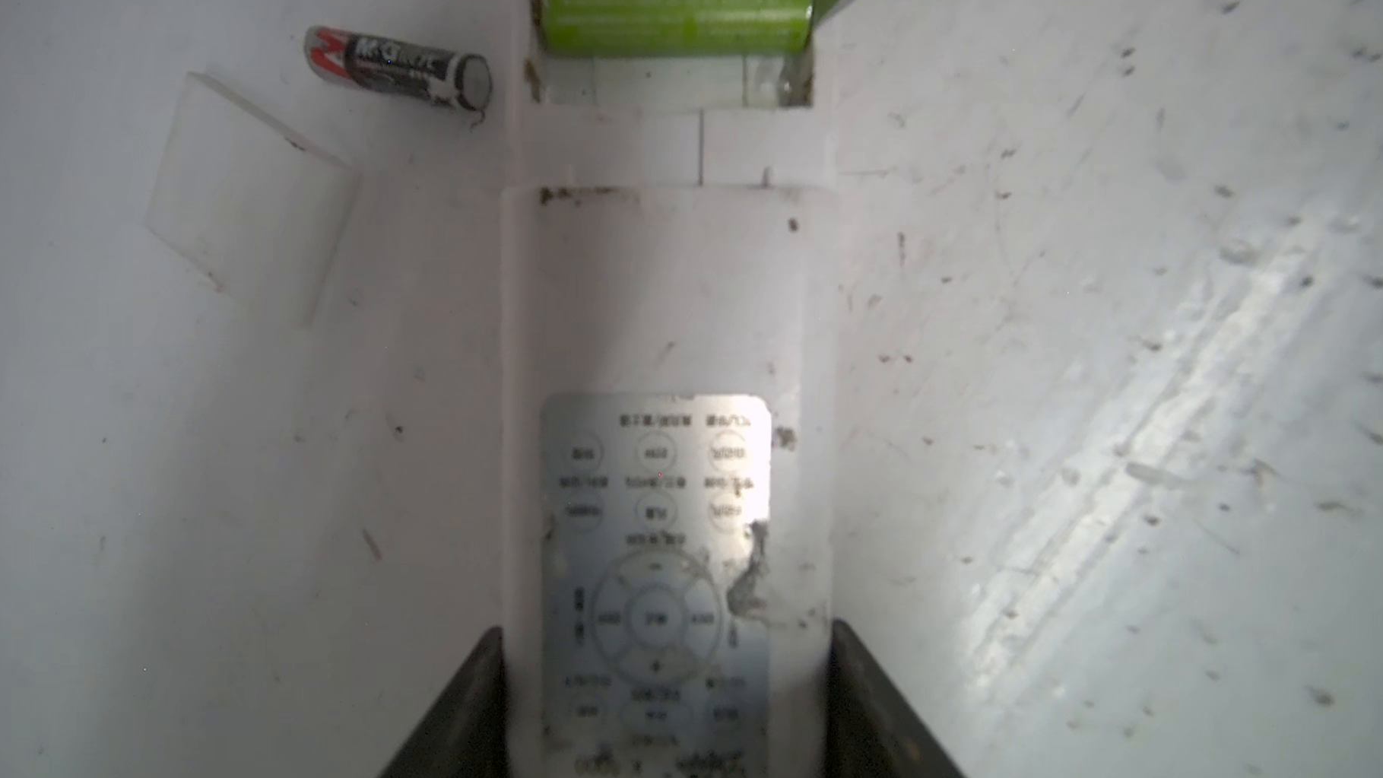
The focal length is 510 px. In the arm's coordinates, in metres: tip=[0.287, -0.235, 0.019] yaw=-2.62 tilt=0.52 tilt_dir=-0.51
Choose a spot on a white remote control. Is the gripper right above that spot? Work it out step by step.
White remote control: pixel (669, 303)
Going straight down, the gripper lands at: (661, 650)
Offset right in the picture ≈ 0.006 m
Offset up in the picture ≈ 0.059 m
Picture right, in the arm's axes = (cos(yaw), sin(yaw)) = (cos(-2.62), sin(-2.62)) = (-0.867, -0.498)
Picture up, in the arm's axes = (-sin(yaw), cos(yaw)) = (0.498, -0.867)
Move = offset right * picture right + offset up * picture up = 0.006 * (-0.867, -0.498) + 0.059 * (0.498, -0.867) = (0.024, -0.054) m
Target = tip + move = (0.287, -0.235) + (0.024, -0.054) = (0.311, -0.289) m
Length of the move = sqrt(0.024^2 + (-0.054)^2) = 0.059 m
Lined up (within 0.02 m)? 0.059 >= 0.02, so no
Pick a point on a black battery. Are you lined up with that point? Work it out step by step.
Black battery: pixel (401, 66)
Going straight down, the gripper lands at: (661, 650)
Offset right in the picture ≈ -0.056 m
Offset up in the picture ≈ 0.107 m
Picture right, in the arm's axes = (cos(yaw), sin(yaw)) = (cos(-2.62), sin(-2.62)) = (-0.867, -0.498)
Picture up, in the arm's axes = (-sin(yaw), cos(yaw)) = (0.498, -0.867)
Move = offset right * picture right + offset up * picture up = -0.056 * (-0.867, -0.498) + 0.107 * (0.498, -0.867) = (0.102, -0.065) m
Target = tip + move = (0.287, -0.235) + (0.102, -0.065) = (0.389, -0.300) m
Length of the move = sqrt(0.102^2 + (-0.065)^2) = 0.121 m
Lined up (within 0.02 m)? 0.121 >= 0.02, so no
